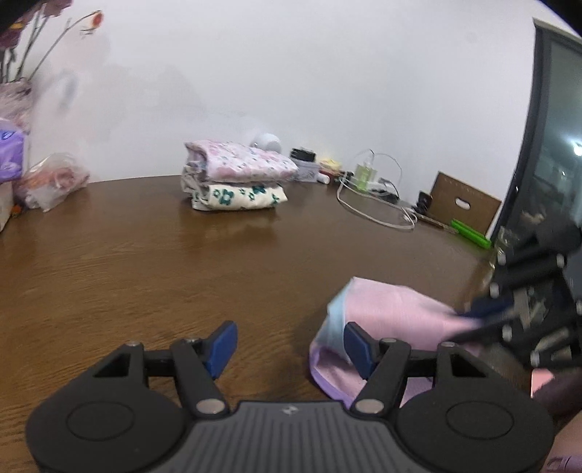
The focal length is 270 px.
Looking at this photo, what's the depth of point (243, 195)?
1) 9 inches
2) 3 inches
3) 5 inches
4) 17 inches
4
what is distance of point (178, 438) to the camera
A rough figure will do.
2 inches
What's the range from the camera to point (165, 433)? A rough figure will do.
2 inches
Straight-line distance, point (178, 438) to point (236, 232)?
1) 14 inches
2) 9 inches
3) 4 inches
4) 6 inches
1
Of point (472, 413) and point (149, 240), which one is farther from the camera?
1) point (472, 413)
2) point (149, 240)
2
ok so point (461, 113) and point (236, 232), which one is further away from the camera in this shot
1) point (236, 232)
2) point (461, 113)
2
